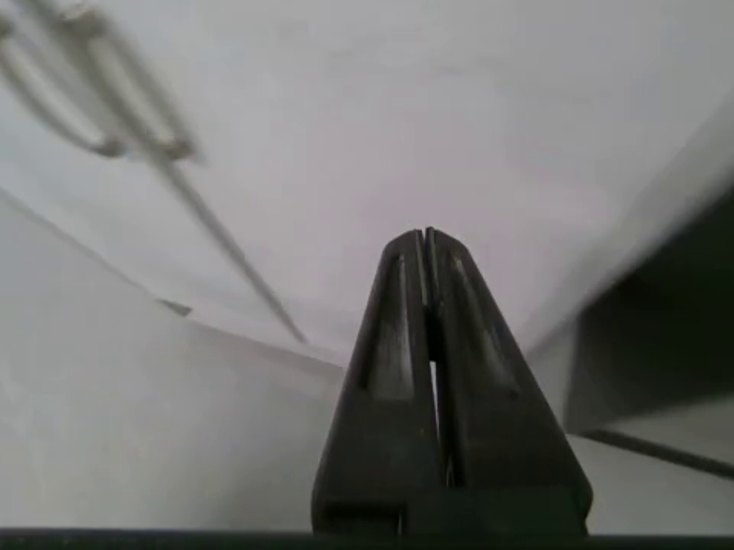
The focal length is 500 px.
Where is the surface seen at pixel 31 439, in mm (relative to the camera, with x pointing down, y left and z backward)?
(322, 655, -1017)

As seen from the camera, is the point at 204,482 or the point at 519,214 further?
the point at 204,482

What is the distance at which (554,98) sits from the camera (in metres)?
0.202

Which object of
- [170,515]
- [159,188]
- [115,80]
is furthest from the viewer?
[170,515]

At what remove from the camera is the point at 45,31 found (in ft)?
0.833

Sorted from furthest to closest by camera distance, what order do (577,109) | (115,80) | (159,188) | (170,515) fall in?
(170,515) → (159,188) → (115,80) → (577,109)

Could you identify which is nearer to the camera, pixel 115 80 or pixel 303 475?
pixel 115 80

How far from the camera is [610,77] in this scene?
183 millimetres

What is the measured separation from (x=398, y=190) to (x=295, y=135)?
0.223 feet

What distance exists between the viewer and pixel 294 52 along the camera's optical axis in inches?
8.74

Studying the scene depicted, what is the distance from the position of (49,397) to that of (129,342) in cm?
18.2

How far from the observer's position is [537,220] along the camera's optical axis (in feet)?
0.957

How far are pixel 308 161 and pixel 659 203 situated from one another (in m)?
0.194

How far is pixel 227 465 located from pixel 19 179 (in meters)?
0.665

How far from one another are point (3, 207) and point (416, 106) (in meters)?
1.295

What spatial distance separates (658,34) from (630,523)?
38.26 inches

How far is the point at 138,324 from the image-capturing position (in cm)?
107.8

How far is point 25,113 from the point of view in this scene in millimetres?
351

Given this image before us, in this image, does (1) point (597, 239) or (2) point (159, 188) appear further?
(2) point (159, 188)

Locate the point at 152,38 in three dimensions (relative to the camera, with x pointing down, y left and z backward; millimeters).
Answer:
(-112, 101, -242)

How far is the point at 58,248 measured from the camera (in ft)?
3.770

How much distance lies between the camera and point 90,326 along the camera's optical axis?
3.555 ft

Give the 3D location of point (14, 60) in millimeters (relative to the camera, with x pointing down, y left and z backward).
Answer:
(-115, 187, -276)
